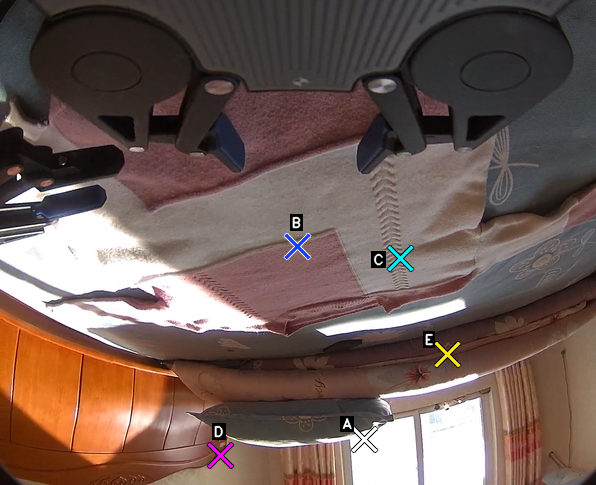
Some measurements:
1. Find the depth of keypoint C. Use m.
About 0.313 m.
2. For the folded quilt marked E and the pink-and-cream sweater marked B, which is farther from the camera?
The folded quilt.
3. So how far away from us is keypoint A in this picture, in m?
About 1.926 m.
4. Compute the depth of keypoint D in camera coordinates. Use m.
About 1.278 m.
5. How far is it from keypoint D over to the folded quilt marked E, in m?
About 1.493 m.
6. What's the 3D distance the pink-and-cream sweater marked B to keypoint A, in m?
About 2.523 m.
